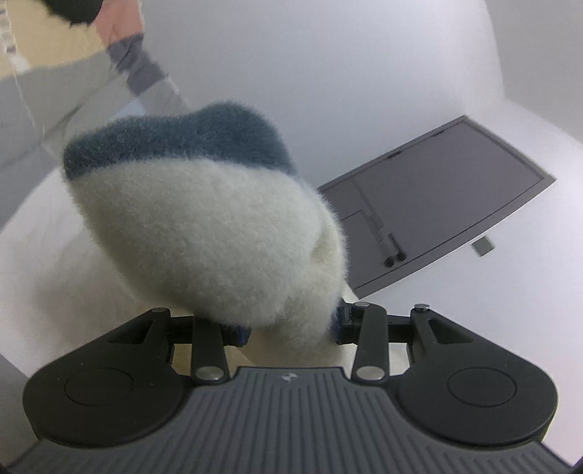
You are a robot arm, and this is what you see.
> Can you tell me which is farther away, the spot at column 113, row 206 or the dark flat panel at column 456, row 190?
dark flat panel at column 456, row 190
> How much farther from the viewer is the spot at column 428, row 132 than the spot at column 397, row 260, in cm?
45.2
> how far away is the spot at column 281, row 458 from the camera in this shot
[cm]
3.6
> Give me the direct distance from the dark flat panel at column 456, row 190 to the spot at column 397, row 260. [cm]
55.0
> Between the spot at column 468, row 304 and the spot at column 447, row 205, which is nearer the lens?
spot at column 468, row 304
